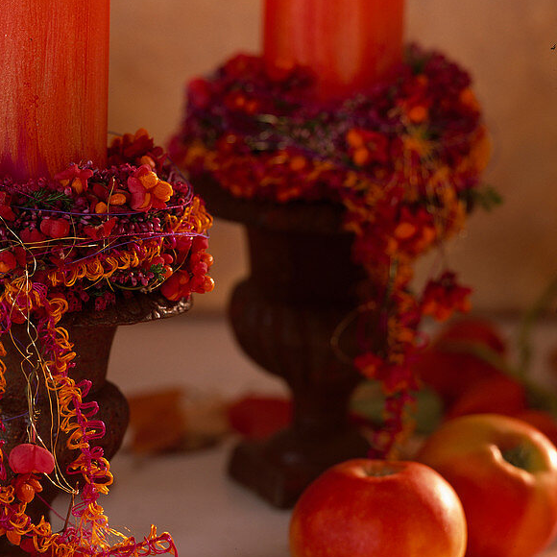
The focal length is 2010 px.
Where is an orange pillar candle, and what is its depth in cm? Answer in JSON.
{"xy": [30, 40], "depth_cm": 83.3}
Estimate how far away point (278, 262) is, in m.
1.011
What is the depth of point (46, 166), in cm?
84.6
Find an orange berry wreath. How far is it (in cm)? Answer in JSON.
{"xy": [35, 284], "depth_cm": 80.8}
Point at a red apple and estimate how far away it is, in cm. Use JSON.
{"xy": [378, 532], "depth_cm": 88.3}
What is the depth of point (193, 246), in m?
0.846
